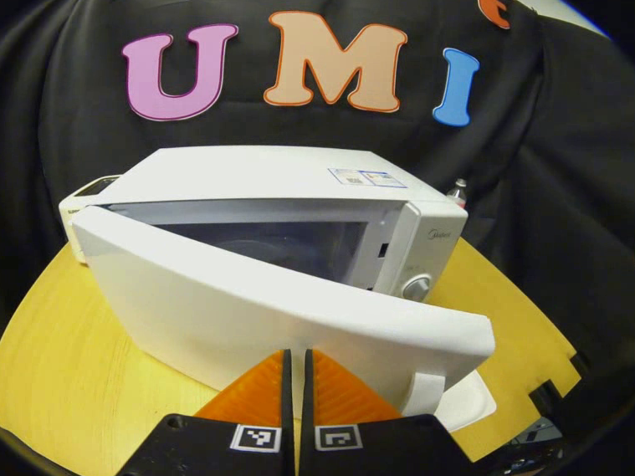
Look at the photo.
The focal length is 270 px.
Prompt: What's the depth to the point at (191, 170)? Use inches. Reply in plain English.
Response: From where the picture was taken, the point at (191, 170) is about 10.8 in away.

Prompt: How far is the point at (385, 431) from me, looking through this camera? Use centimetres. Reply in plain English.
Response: From the lens, the point at (385, 431) is about 6.4 cm away.

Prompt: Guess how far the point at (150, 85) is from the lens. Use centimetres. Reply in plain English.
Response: The range from the camera to the point at (150, 85) is 46.7 cm.

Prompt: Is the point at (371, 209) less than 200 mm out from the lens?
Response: no

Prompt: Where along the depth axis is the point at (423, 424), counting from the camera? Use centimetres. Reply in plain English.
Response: The camera is separated from the point at (423, 424) by 6.4 cm.

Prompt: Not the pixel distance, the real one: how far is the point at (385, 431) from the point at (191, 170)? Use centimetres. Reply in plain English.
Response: A string stretched from the point at (385, 431) to the point at (191, 170) would measure 31.5 cm.

